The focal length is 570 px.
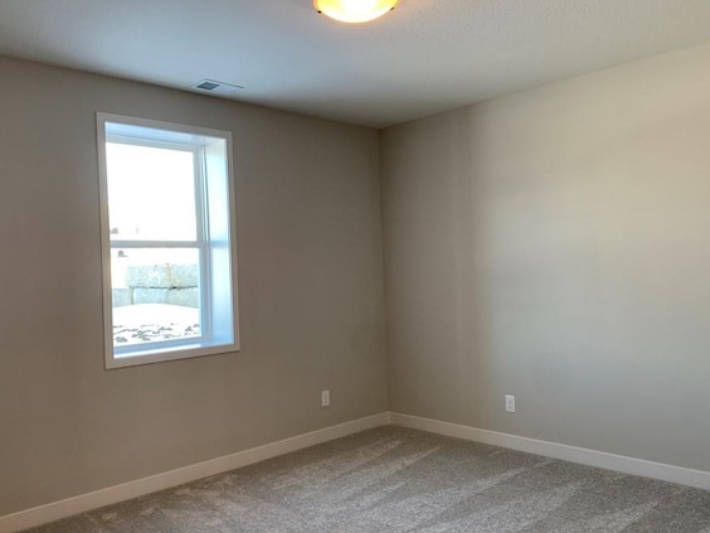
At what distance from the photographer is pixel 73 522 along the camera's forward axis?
2.95 metres

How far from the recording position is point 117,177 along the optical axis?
11.4 ft

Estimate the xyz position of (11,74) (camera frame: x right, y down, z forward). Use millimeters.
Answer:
(-1777, -990, 2945)

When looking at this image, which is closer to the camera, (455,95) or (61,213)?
(61,213)

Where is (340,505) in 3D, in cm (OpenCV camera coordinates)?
(-8, 131, 309)

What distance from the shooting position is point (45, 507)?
9.70 feet

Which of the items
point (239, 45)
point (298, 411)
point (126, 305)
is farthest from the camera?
point (298, 411)

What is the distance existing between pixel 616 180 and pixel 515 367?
1.39 meters

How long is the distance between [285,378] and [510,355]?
1.60 metres

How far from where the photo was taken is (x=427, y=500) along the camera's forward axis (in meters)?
3.13

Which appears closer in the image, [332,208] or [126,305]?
[126,305]

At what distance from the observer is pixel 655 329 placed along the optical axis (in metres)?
3.34

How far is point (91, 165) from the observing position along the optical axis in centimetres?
320

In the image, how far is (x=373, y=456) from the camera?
388 cm

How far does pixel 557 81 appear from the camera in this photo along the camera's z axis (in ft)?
12.1

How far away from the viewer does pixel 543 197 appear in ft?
12.5

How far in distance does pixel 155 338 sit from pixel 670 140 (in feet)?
10.7

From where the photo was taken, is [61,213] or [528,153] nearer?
[61,213]

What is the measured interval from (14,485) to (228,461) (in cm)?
125

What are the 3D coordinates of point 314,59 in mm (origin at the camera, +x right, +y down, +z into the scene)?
(-224, -1122, 3133)

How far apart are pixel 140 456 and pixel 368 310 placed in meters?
2.08

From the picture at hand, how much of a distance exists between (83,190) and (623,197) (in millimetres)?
3127

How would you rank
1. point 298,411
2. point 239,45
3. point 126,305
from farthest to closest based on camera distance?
point 298,411
point 126,305
point 239,45
